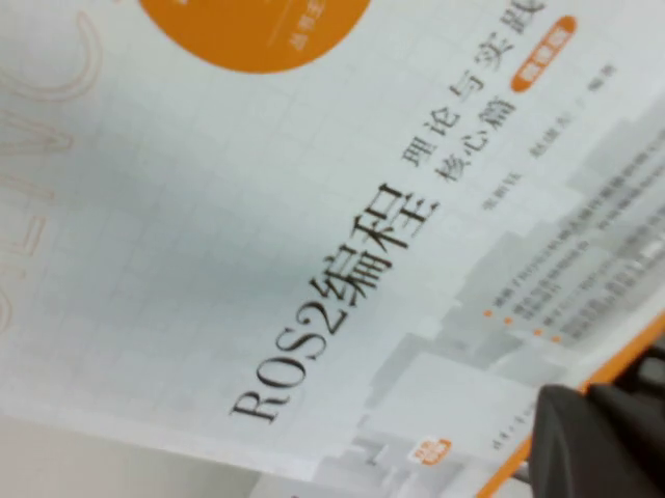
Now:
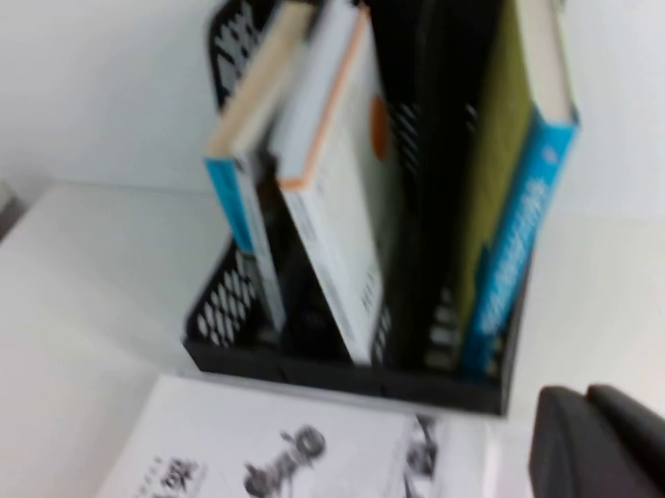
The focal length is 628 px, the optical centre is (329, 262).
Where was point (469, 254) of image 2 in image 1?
out of view
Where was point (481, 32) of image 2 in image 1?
out of view
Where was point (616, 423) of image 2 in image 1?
on the gripper
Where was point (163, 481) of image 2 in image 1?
out of view
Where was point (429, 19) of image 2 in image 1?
out of view
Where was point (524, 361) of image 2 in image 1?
out of view
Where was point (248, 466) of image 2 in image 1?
out of view
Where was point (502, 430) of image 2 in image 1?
out of view
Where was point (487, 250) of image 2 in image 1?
out of view
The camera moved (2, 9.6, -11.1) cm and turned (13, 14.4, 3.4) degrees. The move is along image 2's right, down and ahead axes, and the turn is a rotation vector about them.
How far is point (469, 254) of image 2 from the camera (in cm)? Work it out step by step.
Same point in image 1: out of view, so can't triangulate
Depth: about 47.5 cm
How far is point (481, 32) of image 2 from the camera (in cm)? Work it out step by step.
Same point in image 1: out of view, so can't triangulate
Depth: about 49.0 cm
